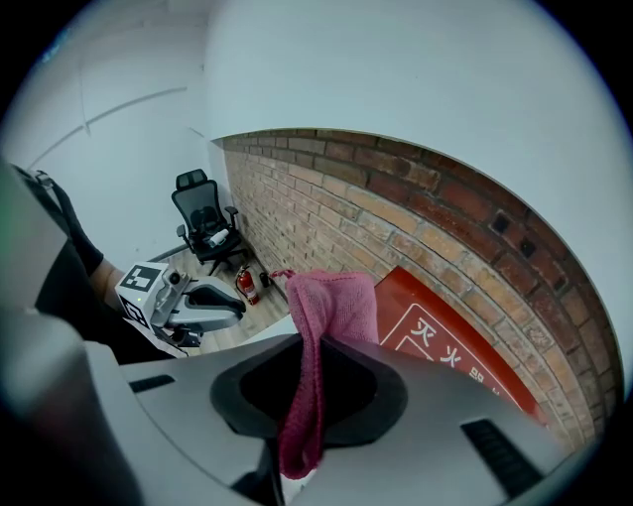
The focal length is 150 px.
Query: What's the z-distance of the surface at (253, 227) from the camera?
Result: approximately 4.8 feet
Query: What's the z-distance of the surface at (192, 211) from the camera?
Result: approximately 4.5 feet
Query: What's the z-distance of the small extinguisher @ (242, 285) from the camera?
Result: approximately 3.9 feet
Query: What's the z-distance of the surface at (224, 214) from the camera?
Result: approximately 5.9 feet
Query: What's the z-distance of the office chair @ (202, 222) from the camera?
Result: approximately 4.8 feet
Query: What's the z-distance of the surface at (436, 210) from the camera?
Result: approximately 0.9 feet
Query: What depth does the camera see the surface at (277, 262) at?
Result: approximately 4.1 feet
Query: Which one is closer to the lens, the surface at (437, 170) or the surface at (273, 132), in this image?
Result: the surface at (437, 170)
